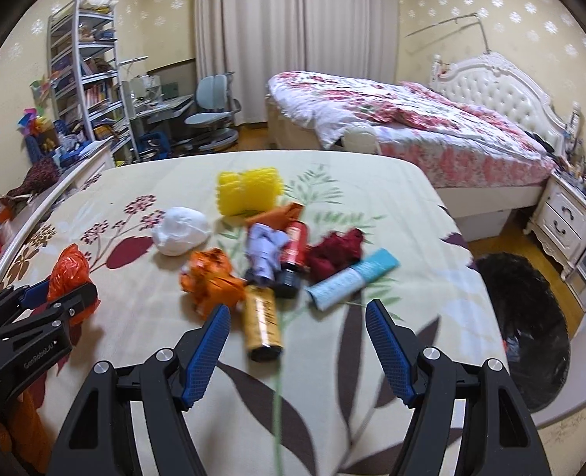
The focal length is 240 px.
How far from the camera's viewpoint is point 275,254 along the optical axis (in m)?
0.184

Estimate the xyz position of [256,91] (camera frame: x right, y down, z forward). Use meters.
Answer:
(-0.435, -1.720, 2.402)

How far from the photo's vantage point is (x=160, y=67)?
1938mm

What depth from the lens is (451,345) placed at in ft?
0.472

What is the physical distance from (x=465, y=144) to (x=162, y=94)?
2.943 m

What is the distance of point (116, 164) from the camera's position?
139.4 cm

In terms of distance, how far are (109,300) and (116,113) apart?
202.6 cm

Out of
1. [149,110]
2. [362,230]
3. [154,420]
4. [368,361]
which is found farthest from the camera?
[149,110]

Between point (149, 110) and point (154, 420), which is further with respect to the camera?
point (149, 110)

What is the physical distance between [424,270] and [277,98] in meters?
1.376

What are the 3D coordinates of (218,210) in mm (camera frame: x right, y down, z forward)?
(-88, -33, 275)

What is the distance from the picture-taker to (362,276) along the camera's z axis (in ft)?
0.609

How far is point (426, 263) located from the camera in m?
0.208

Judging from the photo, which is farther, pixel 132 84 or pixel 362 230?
pixel 132 84

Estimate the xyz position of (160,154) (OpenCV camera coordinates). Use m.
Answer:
(-1.057, -0.676, 1.622)

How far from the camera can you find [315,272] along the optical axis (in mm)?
190

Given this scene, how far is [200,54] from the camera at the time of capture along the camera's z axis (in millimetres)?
1910

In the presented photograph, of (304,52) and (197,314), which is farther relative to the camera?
(304,52)

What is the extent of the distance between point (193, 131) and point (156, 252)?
2.741m

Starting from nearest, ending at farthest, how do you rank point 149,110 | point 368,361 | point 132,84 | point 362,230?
point 368,361 < point 362,230 < point 132,84 < point 149,110

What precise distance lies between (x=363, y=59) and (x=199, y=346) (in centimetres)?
331.0

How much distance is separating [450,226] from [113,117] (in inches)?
85.42

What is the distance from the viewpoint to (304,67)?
228.8 cm
